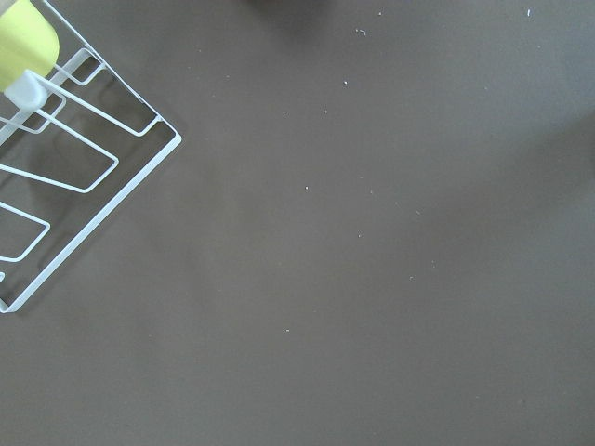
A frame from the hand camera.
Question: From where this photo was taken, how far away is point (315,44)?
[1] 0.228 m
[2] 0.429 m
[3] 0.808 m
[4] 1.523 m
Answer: [2]

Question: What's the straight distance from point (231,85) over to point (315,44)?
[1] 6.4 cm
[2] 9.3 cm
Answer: [2]

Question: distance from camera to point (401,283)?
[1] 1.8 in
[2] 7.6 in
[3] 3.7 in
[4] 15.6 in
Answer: [4]

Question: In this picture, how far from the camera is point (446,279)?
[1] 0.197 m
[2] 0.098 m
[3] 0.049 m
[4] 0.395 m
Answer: [4]

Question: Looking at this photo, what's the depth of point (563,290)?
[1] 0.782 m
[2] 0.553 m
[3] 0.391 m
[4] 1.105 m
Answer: [3]

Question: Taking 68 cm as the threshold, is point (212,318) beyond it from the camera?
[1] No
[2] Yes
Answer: [1]

